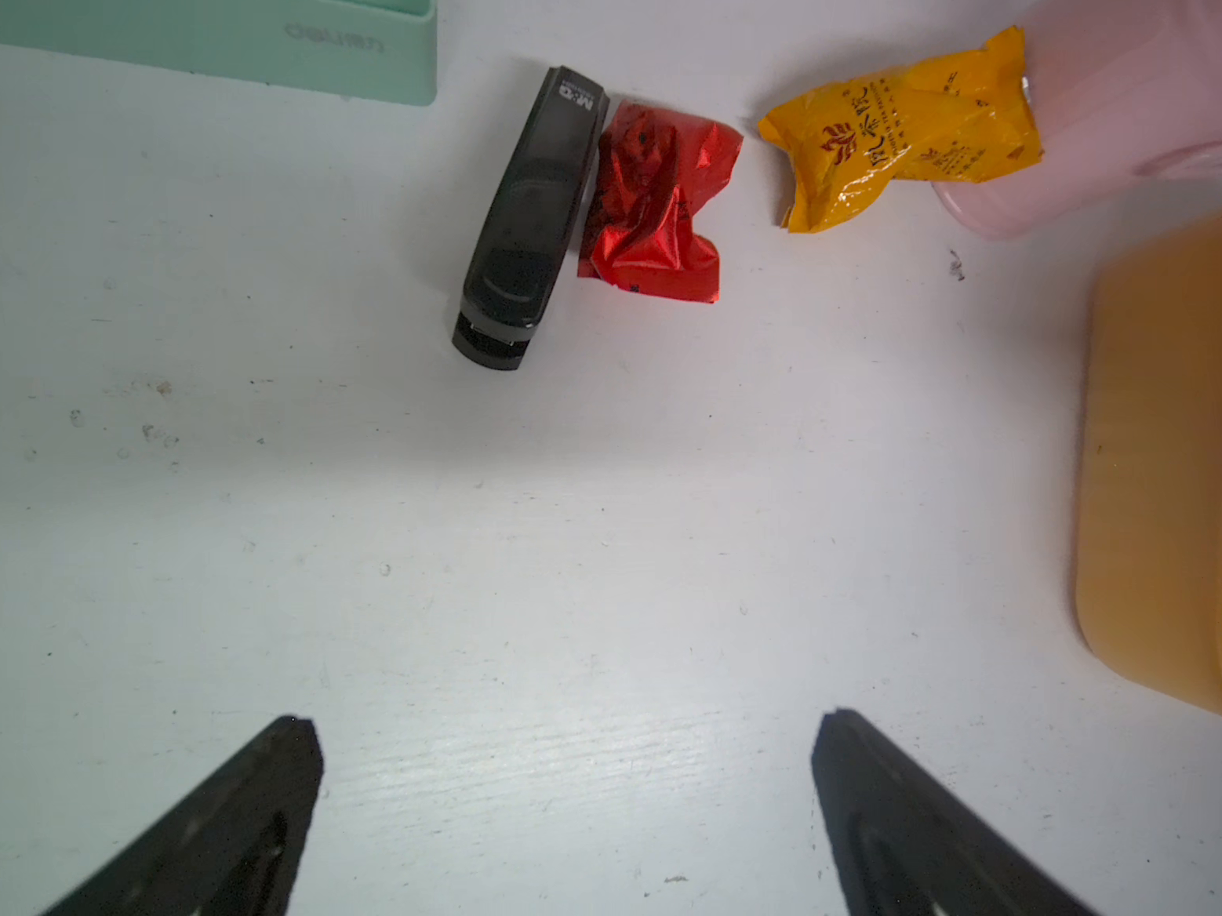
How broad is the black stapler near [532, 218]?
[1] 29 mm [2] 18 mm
1

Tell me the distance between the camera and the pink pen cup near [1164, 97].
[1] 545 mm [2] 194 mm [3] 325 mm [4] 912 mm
2

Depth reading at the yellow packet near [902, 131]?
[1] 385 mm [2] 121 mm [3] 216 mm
3

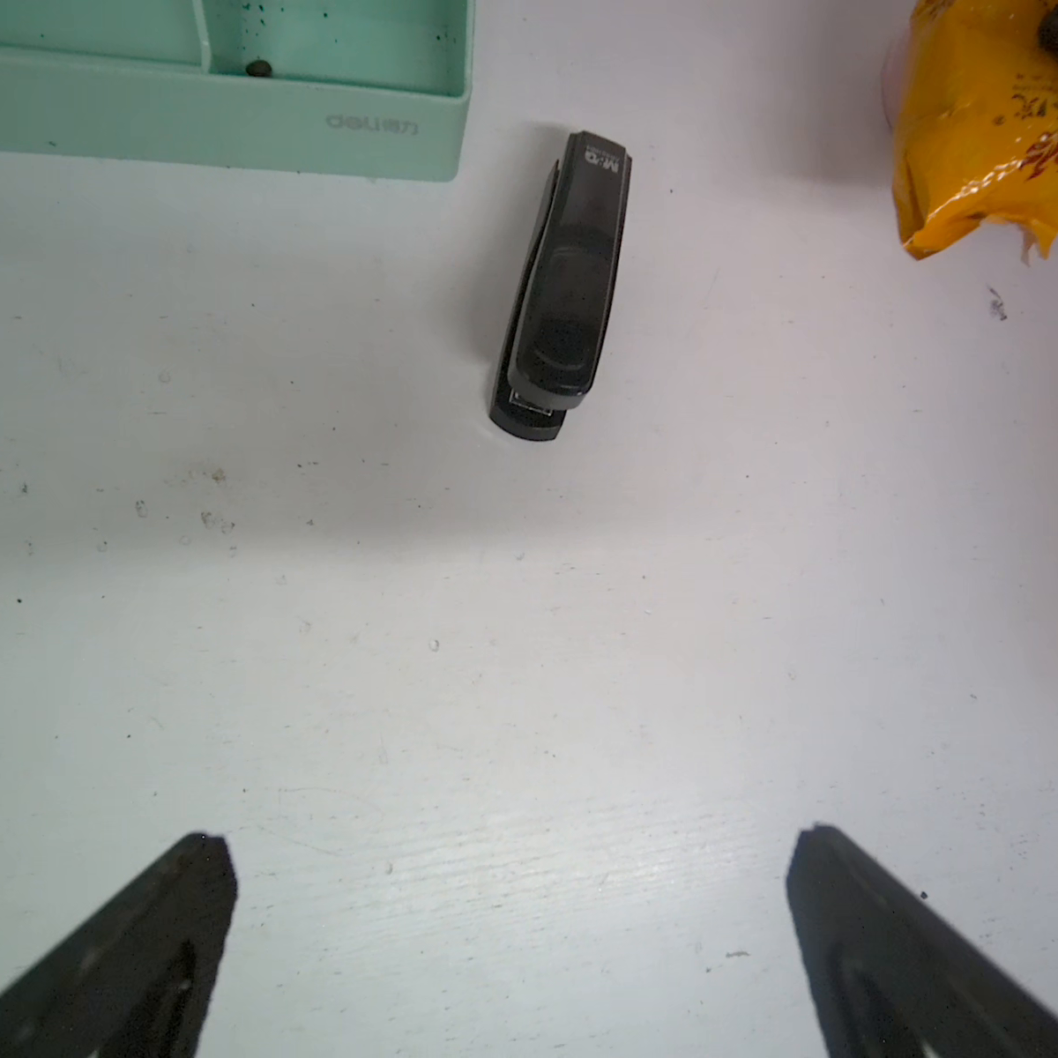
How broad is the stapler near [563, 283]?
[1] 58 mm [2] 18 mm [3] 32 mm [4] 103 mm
3

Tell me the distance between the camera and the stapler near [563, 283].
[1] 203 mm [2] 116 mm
1

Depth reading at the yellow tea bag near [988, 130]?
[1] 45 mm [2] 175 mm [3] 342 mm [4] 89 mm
2

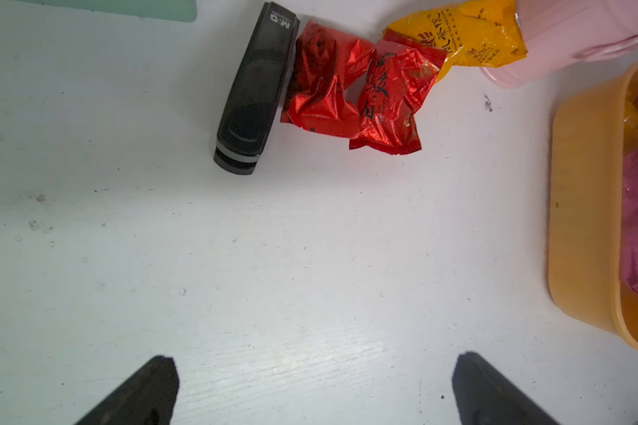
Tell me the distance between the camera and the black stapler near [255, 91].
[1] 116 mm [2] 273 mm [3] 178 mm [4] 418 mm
3

